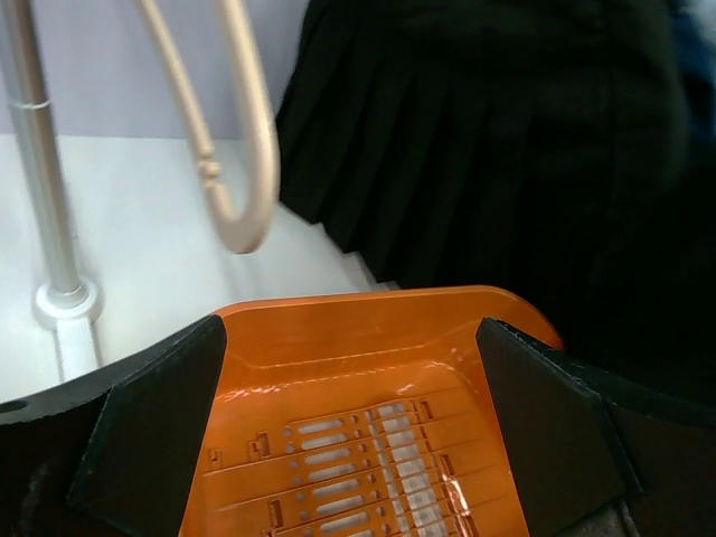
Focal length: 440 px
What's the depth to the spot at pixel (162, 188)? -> It's 604 mm away.
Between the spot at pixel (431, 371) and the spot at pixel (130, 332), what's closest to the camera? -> It looks like the spot at pixel (130, 332) is nearer.
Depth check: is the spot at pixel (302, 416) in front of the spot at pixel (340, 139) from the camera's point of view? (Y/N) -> Y
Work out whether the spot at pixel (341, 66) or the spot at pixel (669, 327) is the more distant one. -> Farther: the spot at pixel (341, 66)
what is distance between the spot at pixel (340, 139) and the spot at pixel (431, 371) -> It's about 309 mm.
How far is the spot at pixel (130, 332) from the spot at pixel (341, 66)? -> I get 377 mm.
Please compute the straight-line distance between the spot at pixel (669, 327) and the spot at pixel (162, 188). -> I'd say 616 mm.
